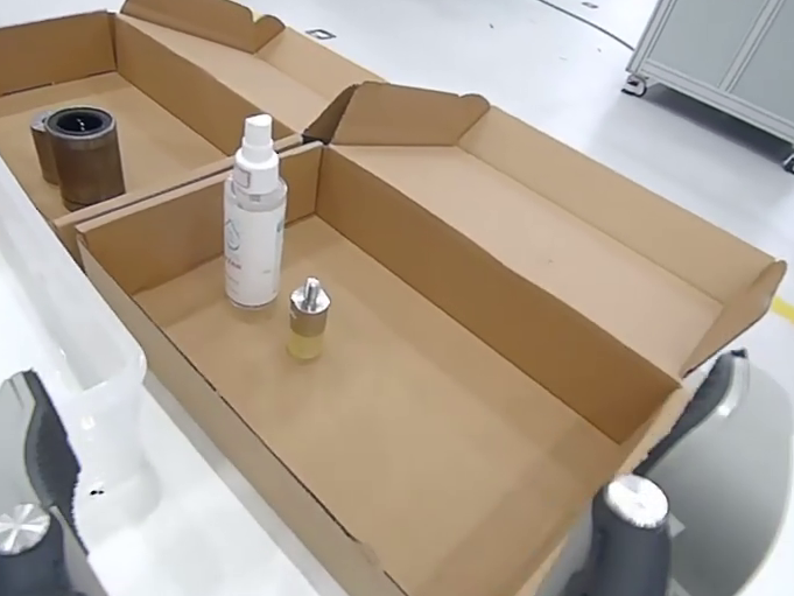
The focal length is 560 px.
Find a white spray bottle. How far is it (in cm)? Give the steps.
Location: (252, 221)
Endpoints: (224, 210), (285, 210)
Apparent size = 285 − 224 = 61 px
True size ≈ 3.8 cm
Depth = focal length × true size / apparent size = 560 × 3.8 / 61 = 34.9 cm
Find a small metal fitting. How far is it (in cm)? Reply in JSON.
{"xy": [308, 320], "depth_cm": 35.9}
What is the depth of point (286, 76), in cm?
70.4
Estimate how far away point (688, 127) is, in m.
2.477
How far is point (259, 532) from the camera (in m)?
0.300
